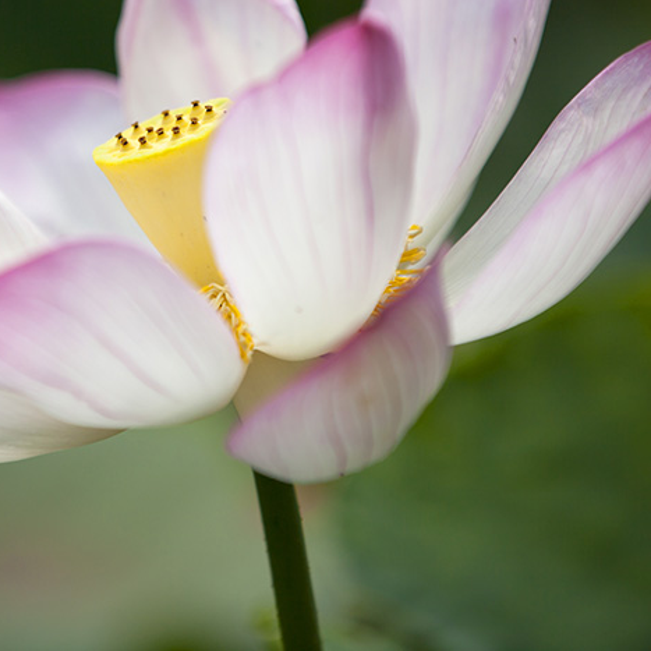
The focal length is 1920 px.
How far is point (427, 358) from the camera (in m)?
0.282
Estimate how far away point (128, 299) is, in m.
0.286
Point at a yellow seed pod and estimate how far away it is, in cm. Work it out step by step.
Position in the image: (167, 181)
Opposite edges: (158, 115), (194, 283)
Size in the image = sqrt((194 - 158)**2 + (283 - 115)**2) = 172 px
Actual size ~ 3.4 cm
Distance = focal length * actual size / size in the image = 1920 * 3.4 / 172 = 38.0 cm
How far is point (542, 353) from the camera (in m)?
0.439
